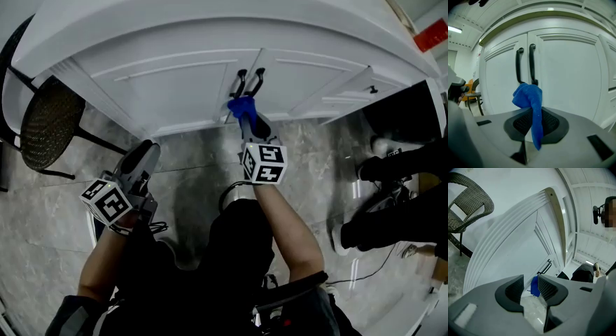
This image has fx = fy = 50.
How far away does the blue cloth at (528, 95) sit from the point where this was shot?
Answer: Looking through the camera, the blue cloth at (528, 95) is about 101 millimeters away.
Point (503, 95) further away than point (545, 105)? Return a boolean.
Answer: True
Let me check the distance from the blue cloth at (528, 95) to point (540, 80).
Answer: The blue cloth at (528, 95) and point (540, 80) are 53 millimeters apart.
